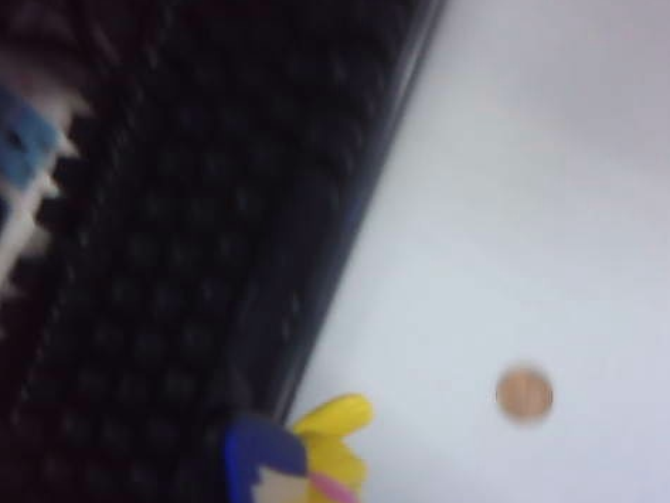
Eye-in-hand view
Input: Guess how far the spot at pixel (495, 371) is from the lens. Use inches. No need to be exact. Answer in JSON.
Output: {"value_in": 9}
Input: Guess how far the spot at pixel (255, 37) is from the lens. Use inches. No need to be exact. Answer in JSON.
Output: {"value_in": 10}
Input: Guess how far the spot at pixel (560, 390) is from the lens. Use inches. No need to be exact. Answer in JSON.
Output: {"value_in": 9}
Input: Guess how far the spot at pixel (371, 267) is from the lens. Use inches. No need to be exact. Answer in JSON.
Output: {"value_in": 11}
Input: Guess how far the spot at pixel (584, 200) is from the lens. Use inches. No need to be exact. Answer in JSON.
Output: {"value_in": 10}
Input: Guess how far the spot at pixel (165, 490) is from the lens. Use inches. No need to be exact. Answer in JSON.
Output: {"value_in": 10}
